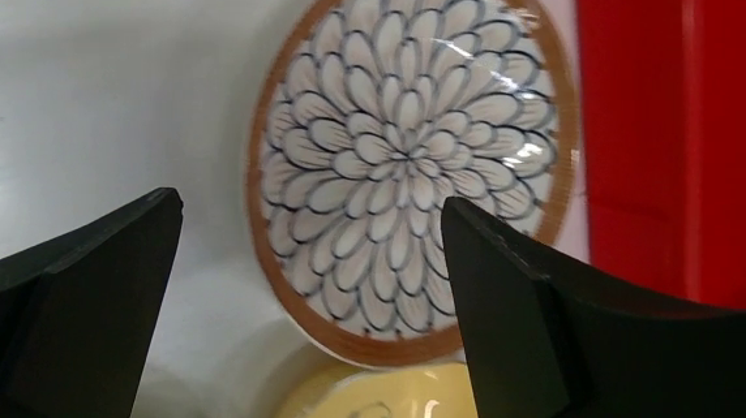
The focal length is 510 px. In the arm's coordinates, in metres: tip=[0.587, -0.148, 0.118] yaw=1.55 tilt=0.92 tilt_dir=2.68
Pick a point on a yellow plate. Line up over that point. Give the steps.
Yellow plate: at (420, 409)
Spot straight below the gripper: (214, 168)
Error right in the picture ≈ 0.126 m
Error up in the picture ≈ -0.155 m
Picture right, in the arm's axes = (cos(yaw), sin(yaw)) = (cos(1.55), sin(1.55)) = (0.021, 1.000)
Picture up, in the arm's axes = (-sin(yaw), cos(yaw)) = (-1.000, 0.021)
Move = error right × picture right + error up × picture up = 0.126 × (0.021, 1.000) + (-0.155) × (-1.000, 0.021) = (0.158, 0.123) m
New position = tip + move = (0.587, -0.148) + (0.158, 0.123) = (0.745, -0.025) m
Length of the move = √(0.158² + 0.123²) = 0.200 m
Lined up before the move (within 0.02 m)? 0.200 ≥ 0.02, so no
